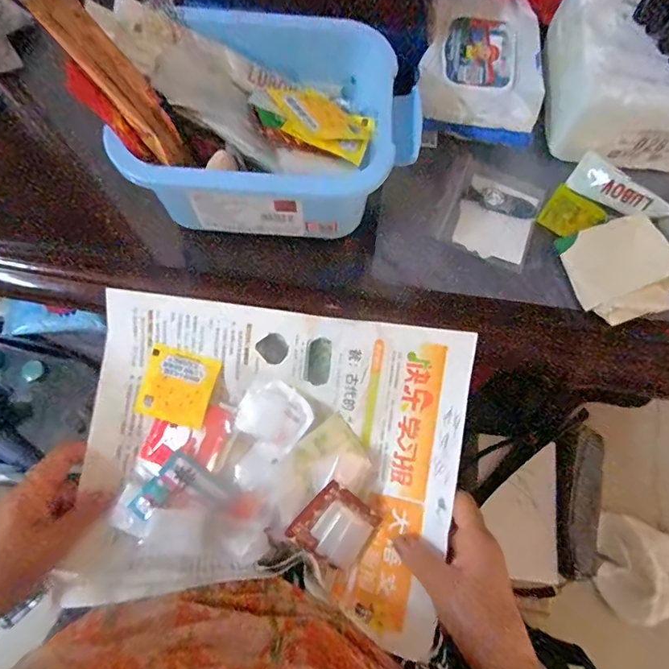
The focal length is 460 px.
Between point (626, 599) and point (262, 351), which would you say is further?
point (626, 599)

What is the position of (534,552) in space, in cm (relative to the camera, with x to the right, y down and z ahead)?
(29.4, 32.1, 66.8)

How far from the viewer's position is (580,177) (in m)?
0.421

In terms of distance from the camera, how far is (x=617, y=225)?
0.377 metres

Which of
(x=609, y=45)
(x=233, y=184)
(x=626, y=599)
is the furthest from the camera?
(x=626, y=599)

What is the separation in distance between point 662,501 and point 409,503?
57.1 centimetres

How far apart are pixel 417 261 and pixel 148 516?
12.51 inches

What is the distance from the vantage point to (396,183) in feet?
1.320

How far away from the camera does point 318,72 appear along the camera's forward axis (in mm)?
374

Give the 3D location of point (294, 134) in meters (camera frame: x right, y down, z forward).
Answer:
(-0.030, -0.150, 0.346)

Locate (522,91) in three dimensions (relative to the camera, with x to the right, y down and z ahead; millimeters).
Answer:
(168, -218, 414)

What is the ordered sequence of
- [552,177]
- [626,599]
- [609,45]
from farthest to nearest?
1. [626,599]
2. [552,177]
3. [609,45]

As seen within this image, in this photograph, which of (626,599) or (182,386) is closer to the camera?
(182,386)

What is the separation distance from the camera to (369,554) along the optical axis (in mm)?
395

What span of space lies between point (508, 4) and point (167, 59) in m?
0.328

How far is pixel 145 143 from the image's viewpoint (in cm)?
32.1

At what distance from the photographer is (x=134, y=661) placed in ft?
0.812

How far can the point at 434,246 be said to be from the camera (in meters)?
0.403

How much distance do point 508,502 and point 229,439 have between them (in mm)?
495

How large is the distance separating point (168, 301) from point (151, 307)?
0.017 meters

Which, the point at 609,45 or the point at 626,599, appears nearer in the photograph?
the point at 609,45

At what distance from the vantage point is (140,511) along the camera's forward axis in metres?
0.390

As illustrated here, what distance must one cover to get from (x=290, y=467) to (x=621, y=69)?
0.411m
